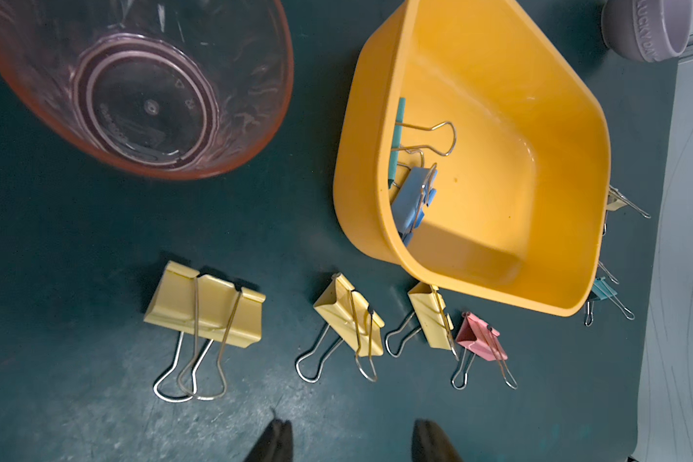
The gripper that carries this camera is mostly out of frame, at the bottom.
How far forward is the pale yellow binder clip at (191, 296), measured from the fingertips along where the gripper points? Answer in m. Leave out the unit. 0.066
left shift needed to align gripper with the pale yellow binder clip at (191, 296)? yes
